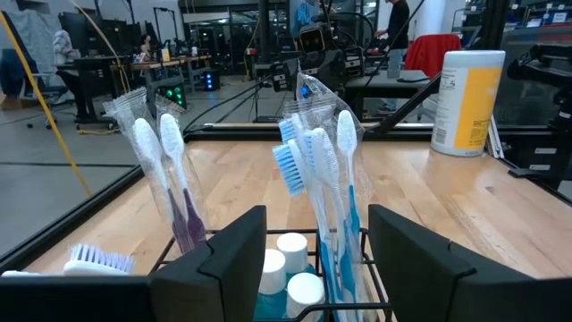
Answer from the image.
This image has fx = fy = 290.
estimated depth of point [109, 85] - 422 centimeters.
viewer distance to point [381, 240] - 9 centimeters.
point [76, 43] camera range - 380 centimeters.
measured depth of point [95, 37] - 394 centimeters.
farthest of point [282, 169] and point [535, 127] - Point [535, 127].
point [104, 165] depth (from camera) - 282 centimeters.
